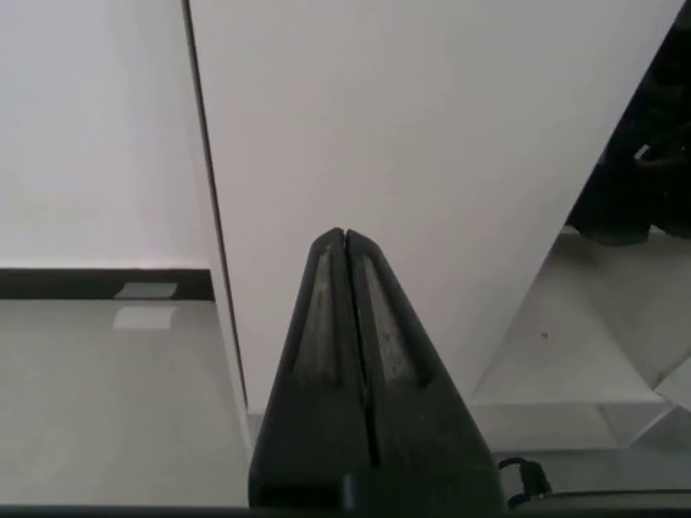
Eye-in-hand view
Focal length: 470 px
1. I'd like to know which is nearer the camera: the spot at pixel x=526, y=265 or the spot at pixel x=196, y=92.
the spot at pixel x=196, y=92
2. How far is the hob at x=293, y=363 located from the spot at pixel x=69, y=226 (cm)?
not in view
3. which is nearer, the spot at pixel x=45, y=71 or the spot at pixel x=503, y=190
the spot at pixel x=503, y=190
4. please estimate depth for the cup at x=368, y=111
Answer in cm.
no cup in view
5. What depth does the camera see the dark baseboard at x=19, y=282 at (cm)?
51.2 centimeters
